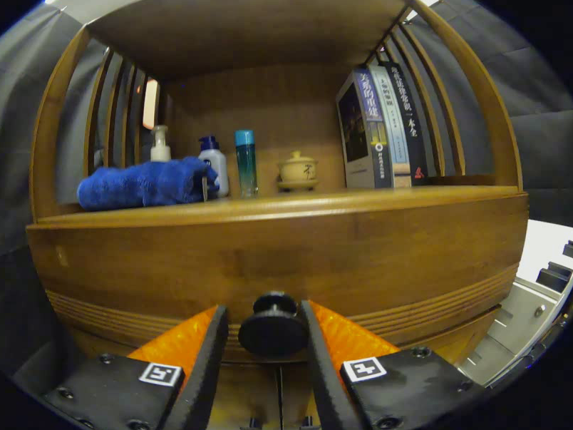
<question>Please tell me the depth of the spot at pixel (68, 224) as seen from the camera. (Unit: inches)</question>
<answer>6.2</answer>
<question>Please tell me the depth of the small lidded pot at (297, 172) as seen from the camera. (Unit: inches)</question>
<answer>17.3</answer>
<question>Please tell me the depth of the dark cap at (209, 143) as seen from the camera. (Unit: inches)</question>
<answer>17.2</answer>
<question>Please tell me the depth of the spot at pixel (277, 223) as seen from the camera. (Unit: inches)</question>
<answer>6.3</answer>
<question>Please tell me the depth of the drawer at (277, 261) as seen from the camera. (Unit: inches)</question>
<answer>6.4</answer>
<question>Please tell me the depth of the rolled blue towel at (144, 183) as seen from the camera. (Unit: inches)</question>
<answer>9.0</answer>
